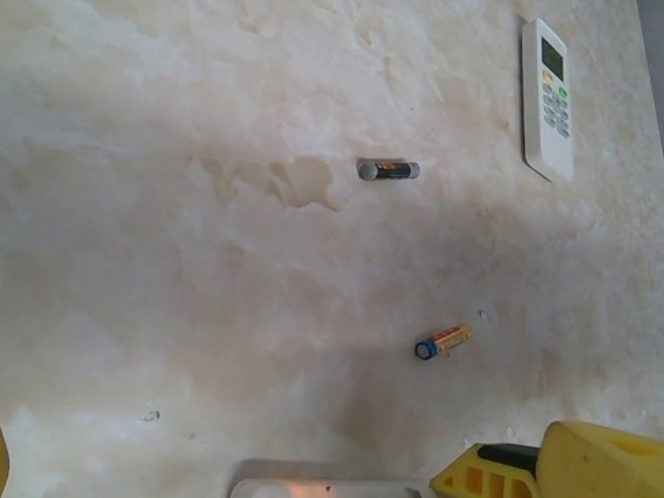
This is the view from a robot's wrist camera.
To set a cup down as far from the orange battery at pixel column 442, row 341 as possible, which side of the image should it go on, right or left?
Left
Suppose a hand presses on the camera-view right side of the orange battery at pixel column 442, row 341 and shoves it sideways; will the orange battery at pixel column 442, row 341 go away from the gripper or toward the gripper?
Toward the gripper
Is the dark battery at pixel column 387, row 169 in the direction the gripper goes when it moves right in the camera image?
Yes
